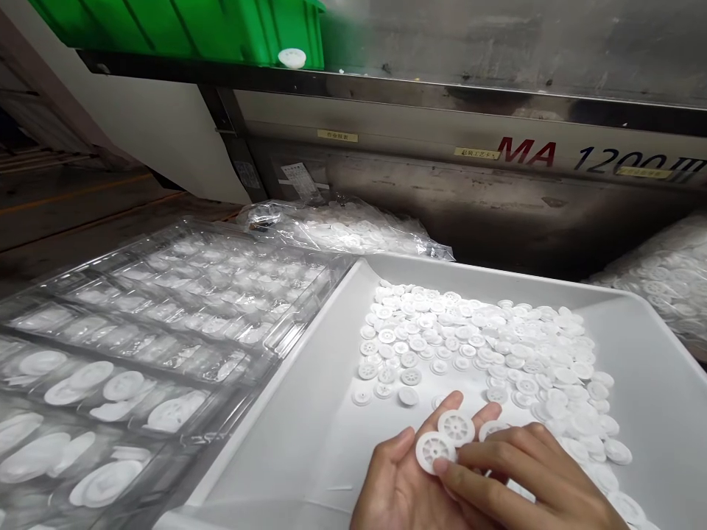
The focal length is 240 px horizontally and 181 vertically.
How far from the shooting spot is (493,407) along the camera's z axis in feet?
0.587

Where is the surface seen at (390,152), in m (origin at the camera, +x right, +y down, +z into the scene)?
(0.067, -0.269, 0.420)

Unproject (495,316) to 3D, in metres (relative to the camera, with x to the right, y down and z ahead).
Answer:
(0.248, 0.122, 0.377)

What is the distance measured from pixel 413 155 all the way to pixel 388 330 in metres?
0.405

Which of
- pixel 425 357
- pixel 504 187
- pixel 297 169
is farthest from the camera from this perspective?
pixel 297 169

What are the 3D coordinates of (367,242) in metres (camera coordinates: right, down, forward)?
(0.028, -0.054, 0.421)

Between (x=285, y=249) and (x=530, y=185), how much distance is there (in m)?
0.461

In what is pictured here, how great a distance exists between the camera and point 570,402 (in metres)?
0.266

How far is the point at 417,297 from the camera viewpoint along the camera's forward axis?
418 mm

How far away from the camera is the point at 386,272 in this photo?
44.9 centimetres

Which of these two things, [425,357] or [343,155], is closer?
[425,357]

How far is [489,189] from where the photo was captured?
40.9 cm

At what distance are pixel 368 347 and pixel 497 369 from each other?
195mm

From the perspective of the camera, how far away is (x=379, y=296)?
428 mm

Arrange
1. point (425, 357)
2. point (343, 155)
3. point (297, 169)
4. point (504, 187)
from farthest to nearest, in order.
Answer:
point (297, 169) → point (343, 155) → point (504, 187) → point (425, 357)

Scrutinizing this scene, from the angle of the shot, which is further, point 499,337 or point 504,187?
point 504,187

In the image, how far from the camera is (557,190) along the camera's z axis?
1.212 feet

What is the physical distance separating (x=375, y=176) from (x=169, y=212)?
237.0cm

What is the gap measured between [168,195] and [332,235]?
2.556 meters

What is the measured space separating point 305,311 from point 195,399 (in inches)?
5.62

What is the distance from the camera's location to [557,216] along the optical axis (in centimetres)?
39.8

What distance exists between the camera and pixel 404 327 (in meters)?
0.377
